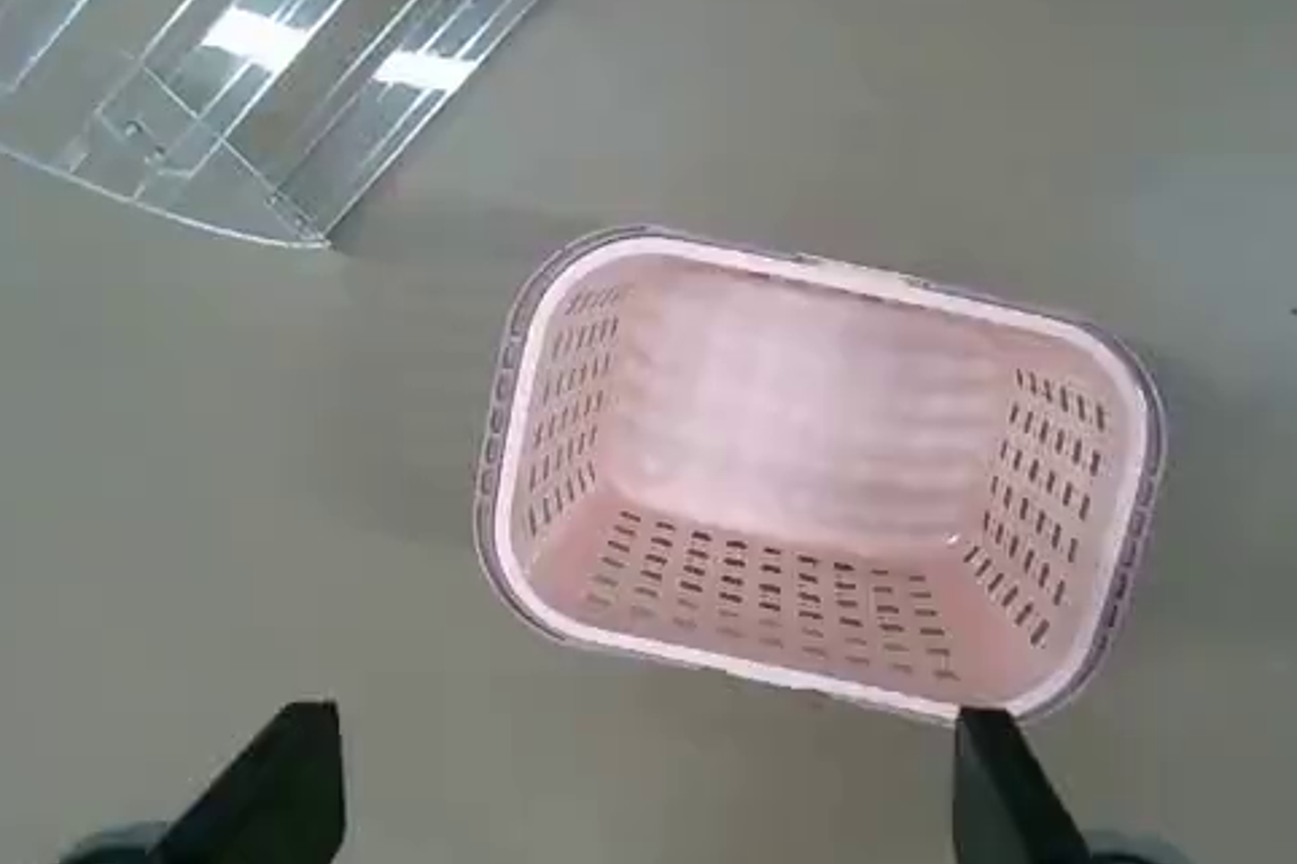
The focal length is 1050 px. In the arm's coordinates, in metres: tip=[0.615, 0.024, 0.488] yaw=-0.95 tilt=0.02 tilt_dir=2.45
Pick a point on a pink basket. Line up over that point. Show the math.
Pink basket: at (760, 585)
Where the gripper would land: (728, 361)
Gap right in the picture ~ 0.019 m
Gap up in the picture ~ -0.119 m
Picture right, in the arm's axes = (cos(yaw), sin(yaw)) = (cos(-0.95), sin(-0.95)) = (0.582, -0.813)
Picture up, in the arm's axes = (-sin(yaw), cos(yaw)) = (0.813, 0.582)
Move = gap right * picture right + gap up * picture up = 0.019 * (0.582, -0.813) + (-0.119) * (0.813, 0.582) = (-0.086, -0.085) m
Goal = tip + move = (0.615, 0.024) + (-0.086, -0.085) = (0.529, -0.061) m
Distance to move = sqrt((-0.086)**2 + (-0.085)**2) = 0.121 m
Lined up to begin with (within 0.02 m)? 0.121 >= 0.02, so no
